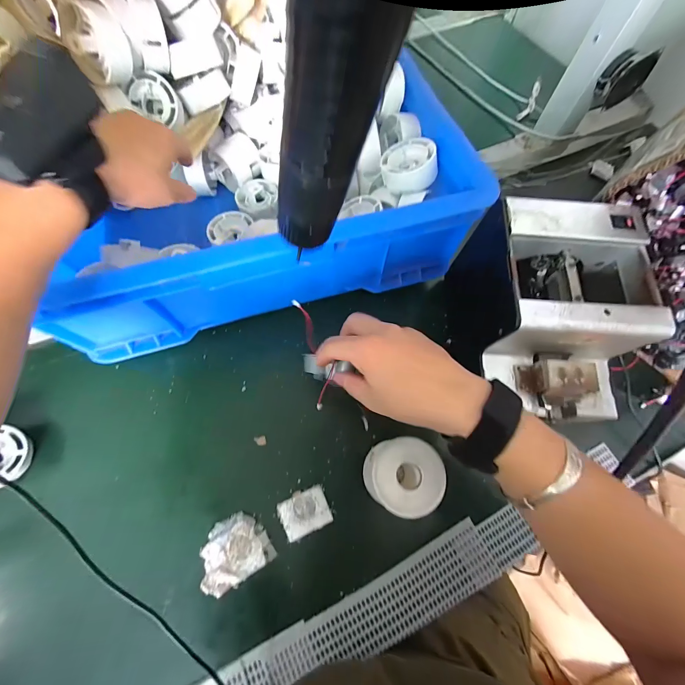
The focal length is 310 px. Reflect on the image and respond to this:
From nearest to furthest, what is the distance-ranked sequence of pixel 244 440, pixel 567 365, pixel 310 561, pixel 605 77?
pixel 567 365, pixel 310 561, pixel 244 440, pixel 605 77

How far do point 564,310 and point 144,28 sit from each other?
0.443 metres

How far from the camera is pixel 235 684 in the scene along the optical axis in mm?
264

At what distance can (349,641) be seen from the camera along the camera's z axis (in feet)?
0.914

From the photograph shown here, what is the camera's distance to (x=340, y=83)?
0.332 ft

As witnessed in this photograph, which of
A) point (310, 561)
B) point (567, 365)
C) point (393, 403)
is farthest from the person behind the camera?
point (310, 561)

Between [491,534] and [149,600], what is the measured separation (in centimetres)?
32.7

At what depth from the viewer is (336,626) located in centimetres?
28.2

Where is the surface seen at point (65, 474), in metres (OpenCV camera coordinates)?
(-0.275, 0.131, 0.311)

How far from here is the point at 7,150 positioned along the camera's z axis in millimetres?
140

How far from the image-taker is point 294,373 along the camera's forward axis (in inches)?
13.95

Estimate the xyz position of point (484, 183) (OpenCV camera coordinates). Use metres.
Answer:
(0.122, -0.136, 0.270)

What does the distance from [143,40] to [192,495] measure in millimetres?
437

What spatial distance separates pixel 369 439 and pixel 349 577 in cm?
12.6

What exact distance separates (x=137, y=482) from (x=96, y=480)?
0.038m

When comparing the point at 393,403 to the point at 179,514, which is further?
the point at 179,514

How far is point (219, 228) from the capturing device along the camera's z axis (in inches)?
14.47

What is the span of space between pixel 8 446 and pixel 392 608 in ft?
1.291

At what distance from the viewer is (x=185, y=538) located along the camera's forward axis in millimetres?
303

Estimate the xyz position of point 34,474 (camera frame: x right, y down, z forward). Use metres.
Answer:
(-0.302, 0.130, 0.308)

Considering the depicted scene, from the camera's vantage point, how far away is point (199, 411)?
342 millimetres

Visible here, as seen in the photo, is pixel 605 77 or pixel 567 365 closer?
pixel 567 365

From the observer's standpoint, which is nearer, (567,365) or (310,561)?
(567,365)
